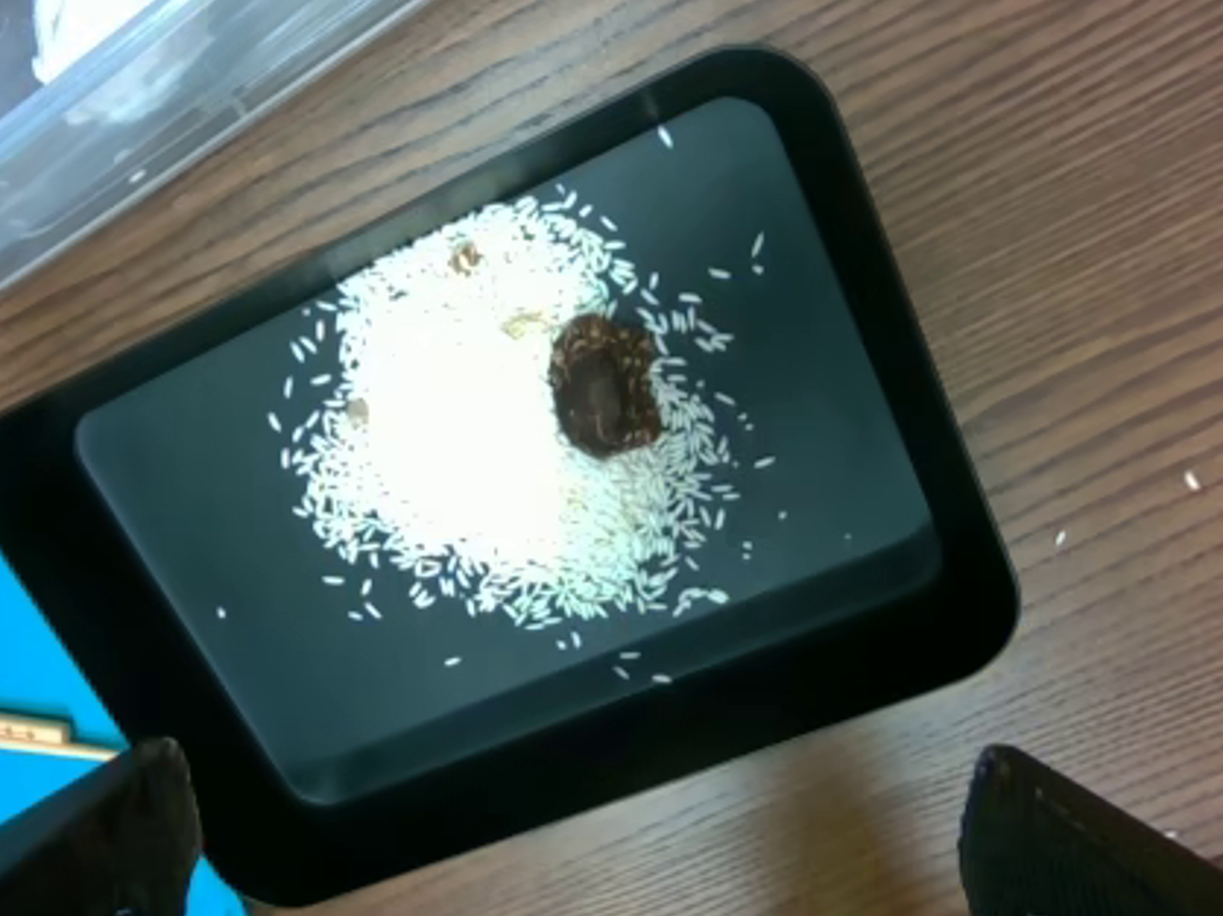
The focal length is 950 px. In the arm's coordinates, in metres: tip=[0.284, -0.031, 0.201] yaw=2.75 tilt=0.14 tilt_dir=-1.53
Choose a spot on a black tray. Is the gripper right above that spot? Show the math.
Black tray: pixel (384, 759)
Spot straight below the gripper: (615, 372)
Offset right in the picture ≈ -0.082 m
Offset up in the picture ≈ -0.152 m
Picture right, in the arm's axes = (cos(yaw), sin(yaw)) = (cos(2.75), sin(2.75)) = (-0.924, 0.382)
Picture up, in the arm's axes = (-sin(yaw), cos(yaw)) = (-0.382, -0.924)
Move = offset right × picture right + offset up × picture up = -0.082 × (-0.924, 0.382) + (-0.152) × (-0.382, -0.924) = (0.134, 0.109) m
Target = tip + move = (0.284, -0.031) + (0.134, 0.109) = (0.418, 0.078) m
Length of the move = √(0.134² + 0.109²) = 0.173 m
Lined up (within 0.02 m)? 0.173 ≥ 0.02, so no
